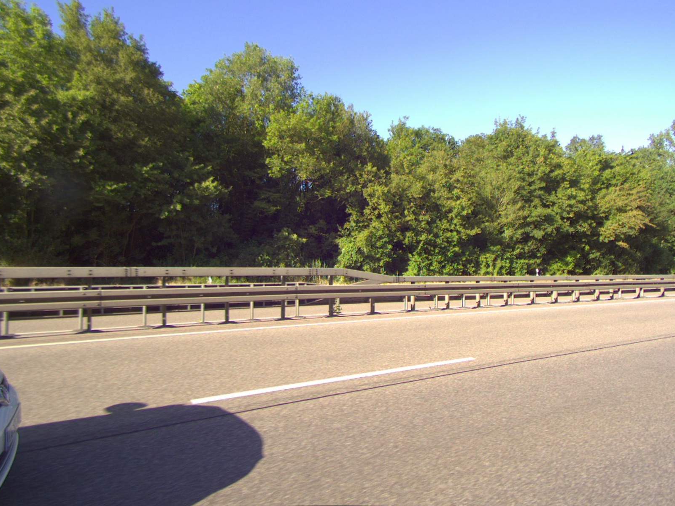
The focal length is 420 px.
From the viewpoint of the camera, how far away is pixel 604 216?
158 feet

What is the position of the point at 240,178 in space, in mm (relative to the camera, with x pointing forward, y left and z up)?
(32345, 7529, 5533)

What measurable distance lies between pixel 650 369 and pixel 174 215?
22967mm

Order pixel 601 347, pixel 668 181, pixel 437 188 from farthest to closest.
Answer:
pixel 668 181
pixel 437 188
pixel 601 347

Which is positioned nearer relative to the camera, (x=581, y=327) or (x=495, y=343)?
(x=495, y=343)

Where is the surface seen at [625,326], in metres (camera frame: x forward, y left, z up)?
(9.11, -6.32, -1.55)

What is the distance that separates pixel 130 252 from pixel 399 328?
24.6m

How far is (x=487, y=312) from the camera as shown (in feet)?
35.5

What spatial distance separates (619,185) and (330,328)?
1757 inches

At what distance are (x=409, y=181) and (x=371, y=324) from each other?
1058 inches

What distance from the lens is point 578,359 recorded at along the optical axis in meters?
6.22

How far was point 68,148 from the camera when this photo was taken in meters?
21.1

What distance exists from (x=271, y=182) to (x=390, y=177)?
948 cm

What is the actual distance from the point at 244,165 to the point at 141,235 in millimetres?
9588

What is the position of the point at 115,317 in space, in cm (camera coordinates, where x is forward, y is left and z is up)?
(1215, 651, -182)

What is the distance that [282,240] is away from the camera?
28.2 m

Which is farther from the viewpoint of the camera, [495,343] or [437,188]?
[437,188]

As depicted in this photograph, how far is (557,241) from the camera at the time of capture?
42.5 metres

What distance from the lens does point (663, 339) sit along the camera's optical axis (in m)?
7.89

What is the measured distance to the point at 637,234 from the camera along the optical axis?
145ft

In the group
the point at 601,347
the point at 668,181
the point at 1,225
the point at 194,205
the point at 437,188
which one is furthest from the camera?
the point at 668,181

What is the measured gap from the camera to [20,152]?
19004 millimetres

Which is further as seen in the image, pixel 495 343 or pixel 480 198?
pixel 480 198
